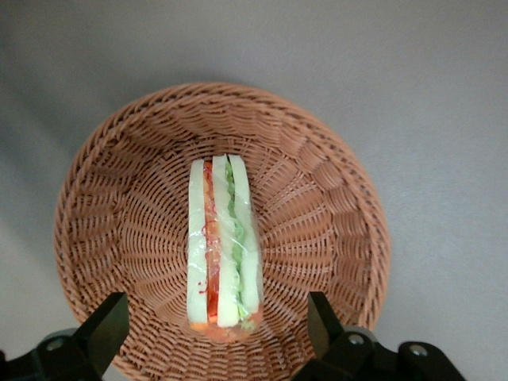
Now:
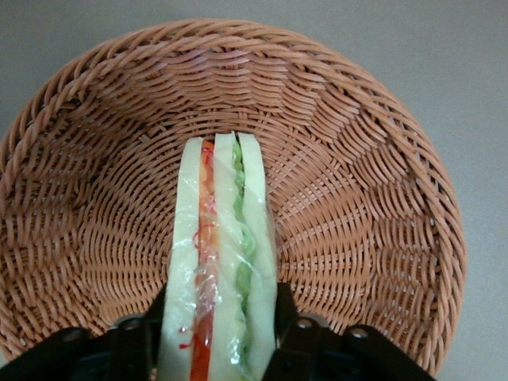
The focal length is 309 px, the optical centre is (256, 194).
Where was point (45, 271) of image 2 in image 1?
[96, 258]
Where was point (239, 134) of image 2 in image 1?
[229, 156]
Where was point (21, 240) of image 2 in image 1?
[80, 236]
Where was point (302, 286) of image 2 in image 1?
[279, 265]
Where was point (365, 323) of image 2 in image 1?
[330, 293]
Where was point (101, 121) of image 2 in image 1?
[132, 151]
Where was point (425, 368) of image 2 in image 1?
[365, 320]
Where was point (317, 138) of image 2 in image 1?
[285, 155]
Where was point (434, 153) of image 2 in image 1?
[360, 168]
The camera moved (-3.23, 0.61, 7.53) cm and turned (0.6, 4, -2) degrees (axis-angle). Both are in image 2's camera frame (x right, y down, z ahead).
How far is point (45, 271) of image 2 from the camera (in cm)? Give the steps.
In image 1: (96, 258)
Lens distortion: small
With the camera's turn undone = (96, 258) rotated by (-0.6, -4, 2) degrees = (65, 258)
Parallax in x = 65 - 45 = 20 px
Pixels from centre = 65 - 256 = -191 px
Depth = (focal length × move right - pixels from centre × move ahead) / parallax = (309 × (-3.23) - (-191) × 7.53) / 20 = (-998.07 - (-1438.23)) / 20 = 440.16 / 20 = 22.0 cm
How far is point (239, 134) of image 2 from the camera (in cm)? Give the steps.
In image 1: (229, 156)
Lens distortion: small
With the camera's turn undone = (229, 156) rotated by (-0.6, -4, 2) degrees = (208, 158)
Parallax in x = 208 - 239 = -31 px
Pixels from centre = 208 - 256 = -48 px
Depth = (focal length × move right - pixels from centre × move ahead) / parallax = (309 × (-3.23) - (-48) × 7.53) / (-31) = (-998.07 - (-361.44)) / (-31) = -636.63 / (-31) = 20.5 cm
